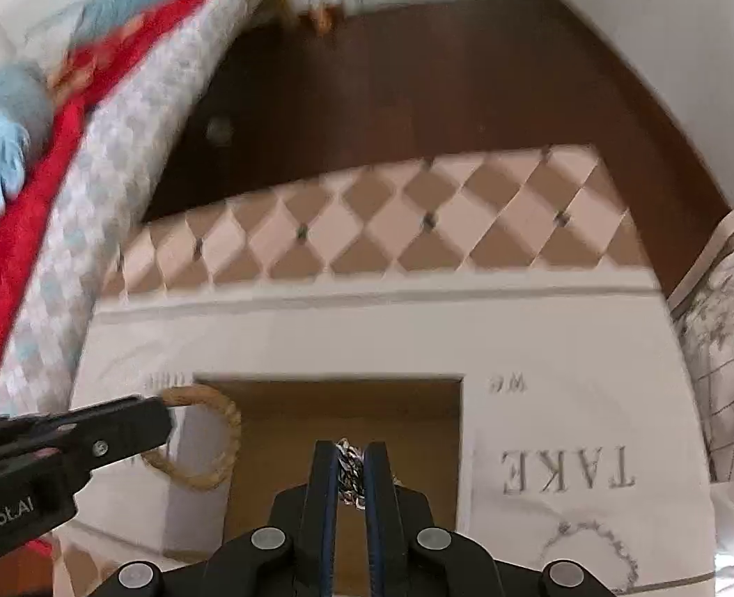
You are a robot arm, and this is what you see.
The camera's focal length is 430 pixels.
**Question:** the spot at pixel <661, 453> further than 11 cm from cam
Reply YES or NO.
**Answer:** YES

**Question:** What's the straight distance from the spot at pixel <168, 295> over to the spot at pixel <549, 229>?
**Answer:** About 37.1 cm

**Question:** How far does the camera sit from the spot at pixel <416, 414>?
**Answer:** About 28.3 cm

